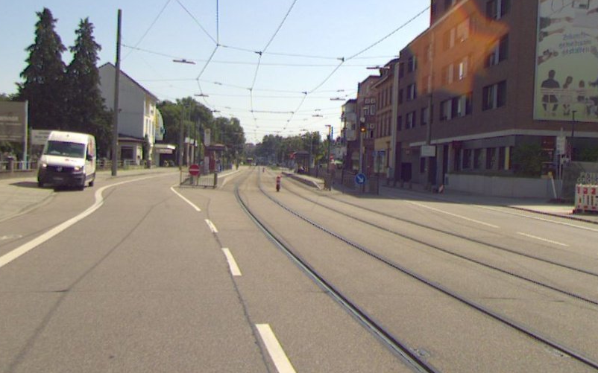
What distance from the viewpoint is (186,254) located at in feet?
37.4

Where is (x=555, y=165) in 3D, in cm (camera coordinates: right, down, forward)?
(1506, -120, 4400)

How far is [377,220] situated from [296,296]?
40.8 feet

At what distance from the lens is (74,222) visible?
16680 millimetres

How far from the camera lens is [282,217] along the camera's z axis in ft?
63.9

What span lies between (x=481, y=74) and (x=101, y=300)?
4924cm

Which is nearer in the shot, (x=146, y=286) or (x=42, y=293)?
(x=42, y=293)

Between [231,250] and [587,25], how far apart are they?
39.7 m

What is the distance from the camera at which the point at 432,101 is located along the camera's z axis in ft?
225

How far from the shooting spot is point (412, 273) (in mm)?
10174

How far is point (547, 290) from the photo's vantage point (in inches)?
361

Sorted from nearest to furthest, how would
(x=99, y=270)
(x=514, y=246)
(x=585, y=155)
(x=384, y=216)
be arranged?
(x=99, y=270) < (x=514, y=246) < (x=384, y=216) < (x=585, y=155)

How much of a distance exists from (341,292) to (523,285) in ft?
8.25

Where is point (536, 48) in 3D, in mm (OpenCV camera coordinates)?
(14453, -8144, 45566)

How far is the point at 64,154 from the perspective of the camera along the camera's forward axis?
3244 centimetres

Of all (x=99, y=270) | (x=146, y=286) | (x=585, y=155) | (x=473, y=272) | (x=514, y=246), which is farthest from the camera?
(x=585, y=155)

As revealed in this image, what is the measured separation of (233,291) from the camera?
8.22 m

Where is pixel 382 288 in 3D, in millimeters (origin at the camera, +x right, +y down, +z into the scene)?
(987, 1164, 8816)

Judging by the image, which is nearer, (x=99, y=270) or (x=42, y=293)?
(x=42, y=293)

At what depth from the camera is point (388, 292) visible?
337 inches

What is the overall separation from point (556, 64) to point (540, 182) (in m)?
7.32

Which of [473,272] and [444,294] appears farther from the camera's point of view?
[473,272]

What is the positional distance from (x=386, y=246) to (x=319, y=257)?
243 centimetres
